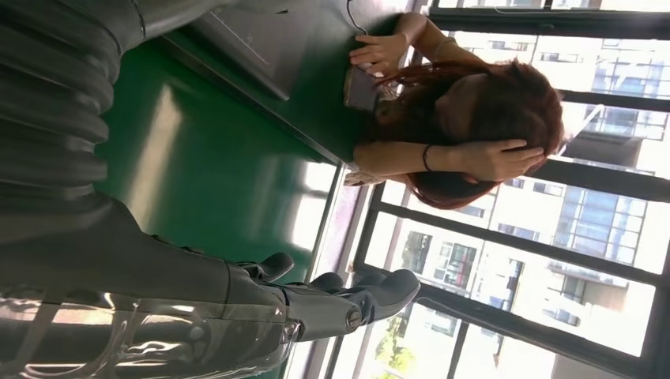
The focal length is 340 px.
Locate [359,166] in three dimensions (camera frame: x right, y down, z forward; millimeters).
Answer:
(56, -59, 727)

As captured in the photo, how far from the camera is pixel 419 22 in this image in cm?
76.8

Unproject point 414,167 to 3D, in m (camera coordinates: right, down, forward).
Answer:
(0.150, -0.049, 0.633)

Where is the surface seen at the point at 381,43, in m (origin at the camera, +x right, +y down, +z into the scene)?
(0.092, -0.291, 0.657)

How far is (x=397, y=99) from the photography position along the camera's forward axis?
776mm

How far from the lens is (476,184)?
24.19 inches

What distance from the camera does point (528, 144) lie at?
1.792 ft

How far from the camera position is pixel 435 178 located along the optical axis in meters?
0.66

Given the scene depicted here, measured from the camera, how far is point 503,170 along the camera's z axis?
0.55 m

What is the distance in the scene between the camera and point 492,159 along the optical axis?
1.804ft

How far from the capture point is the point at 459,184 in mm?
634

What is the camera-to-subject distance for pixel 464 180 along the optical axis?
62.7 cm
